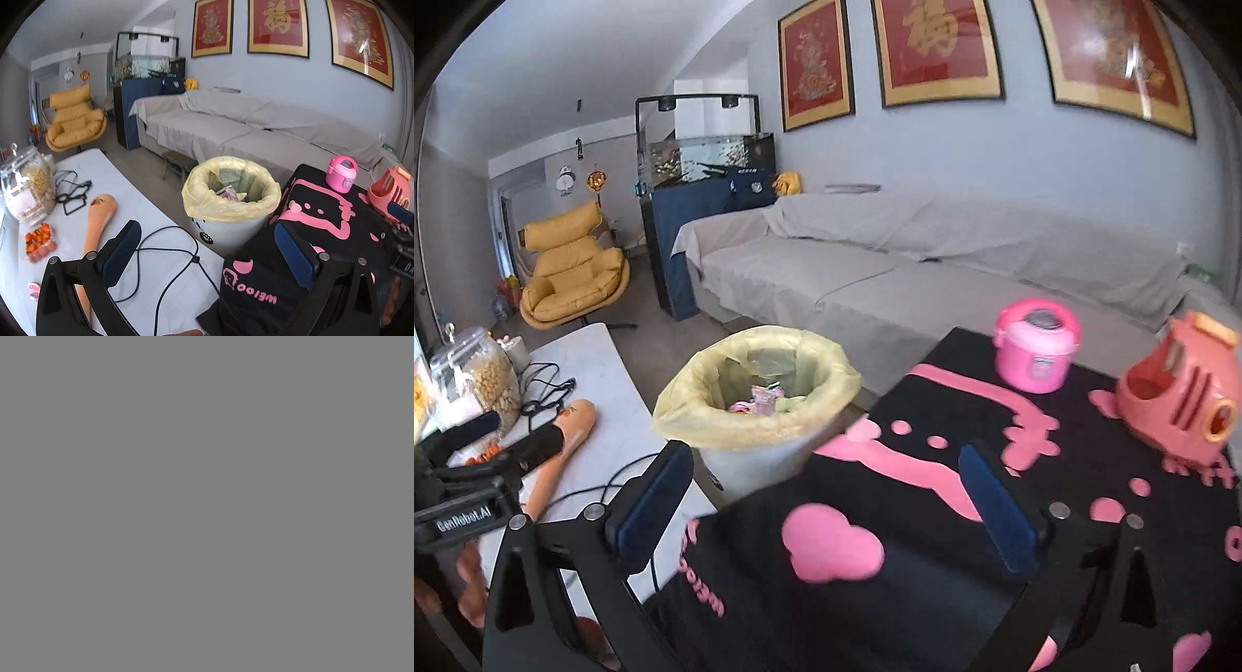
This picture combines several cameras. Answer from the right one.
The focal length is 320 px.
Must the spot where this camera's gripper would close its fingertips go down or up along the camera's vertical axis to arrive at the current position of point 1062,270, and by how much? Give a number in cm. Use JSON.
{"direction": "up", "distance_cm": 32.1}

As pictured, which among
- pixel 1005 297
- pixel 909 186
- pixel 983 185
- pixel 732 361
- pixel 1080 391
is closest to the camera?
pixel 1080 391

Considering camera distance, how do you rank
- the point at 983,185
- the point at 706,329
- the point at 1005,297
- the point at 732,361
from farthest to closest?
the point at 706,329 > the point at 983,185 > the point at 1005,297 > the point at 732,361

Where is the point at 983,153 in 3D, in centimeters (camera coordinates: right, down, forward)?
(71.0, -90.0, 111.5)

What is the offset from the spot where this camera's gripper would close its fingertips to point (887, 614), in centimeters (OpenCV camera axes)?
(4.3, 15.6, 4.1)

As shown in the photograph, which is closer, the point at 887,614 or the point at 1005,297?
the point at 887,614

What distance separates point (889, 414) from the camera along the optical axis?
362 millimetres

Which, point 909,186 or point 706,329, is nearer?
point 909,186

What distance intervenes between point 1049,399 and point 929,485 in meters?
0.22

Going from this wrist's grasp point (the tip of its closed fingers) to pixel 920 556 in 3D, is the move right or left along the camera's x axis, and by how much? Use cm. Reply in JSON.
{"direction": "right", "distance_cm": 7.4}

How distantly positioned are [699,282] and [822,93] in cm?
146.7

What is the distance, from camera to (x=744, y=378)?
1.707 feet

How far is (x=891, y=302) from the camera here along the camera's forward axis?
89.9 centimetres

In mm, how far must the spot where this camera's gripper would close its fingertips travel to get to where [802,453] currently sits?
241

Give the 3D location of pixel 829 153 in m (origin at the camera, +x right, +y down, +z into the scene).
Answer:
(0.022, -1.263, 1.766)

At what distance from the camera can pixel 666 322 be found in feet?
6.56

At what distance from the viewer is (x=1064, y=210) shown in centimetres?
94.9

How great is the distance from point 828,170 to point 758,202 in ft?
1.66

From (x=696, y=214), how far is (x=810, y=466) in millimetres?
1982

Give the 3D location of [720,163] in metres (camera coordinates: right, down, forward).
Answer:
(-0.769, -1.380, 1.946)

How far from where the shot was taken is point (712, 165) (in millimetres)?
1881

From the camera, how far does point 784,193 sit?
1.99 meters

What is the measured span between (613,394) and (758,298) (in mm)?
766

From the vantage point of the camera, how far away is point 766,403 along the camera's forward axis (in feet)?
1.51

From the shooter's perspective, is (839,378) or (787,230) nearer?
(839,378)

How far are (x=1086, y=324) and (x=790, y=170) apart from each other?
213.5cm

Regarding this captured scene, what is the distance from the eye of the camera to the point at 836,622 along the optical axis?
0.17 meters
